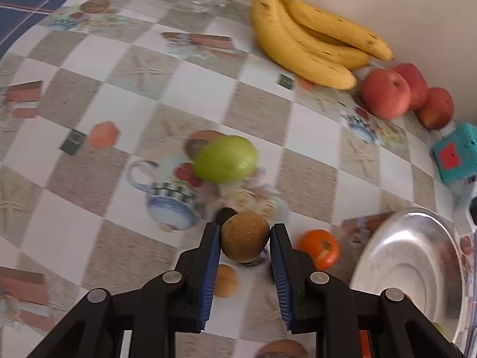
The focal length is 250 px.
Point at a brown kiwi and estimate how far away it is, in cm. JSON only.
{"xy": [244, 236], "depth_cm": 11.5}
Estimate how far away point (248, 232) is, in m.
0.116
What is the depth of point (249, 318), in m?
0.180
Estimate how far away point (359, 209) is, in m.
0.250
